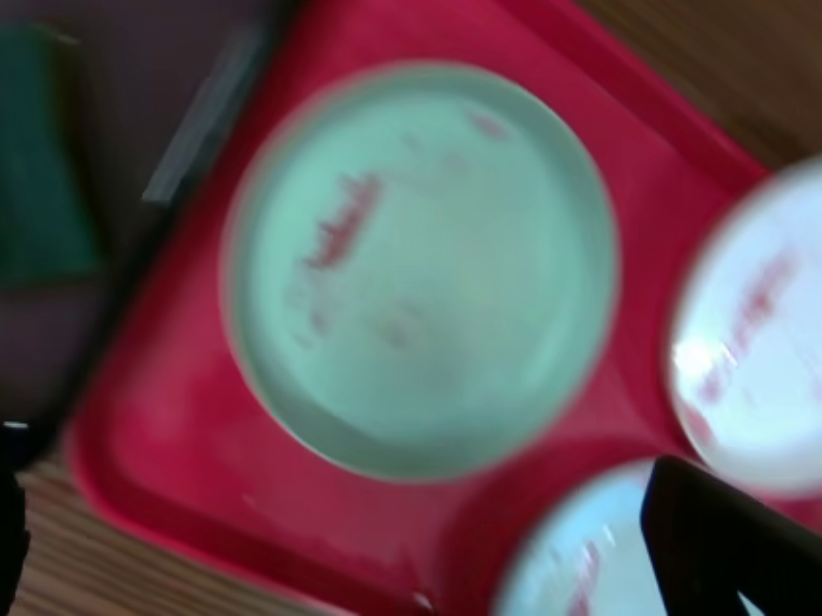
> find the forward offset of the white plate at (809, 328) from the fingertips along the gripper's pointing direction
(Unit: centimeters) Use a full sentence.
The axial distance from the jaws to the white plate at (809, 328) is 22.5 centimeters.
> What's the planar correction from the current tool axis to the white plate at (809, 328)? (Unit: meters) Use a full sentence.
The in-plane displacement from the gripper axis to the white plate at (809, 328) amounts to 0.265 meters right and 0.108 meters down.
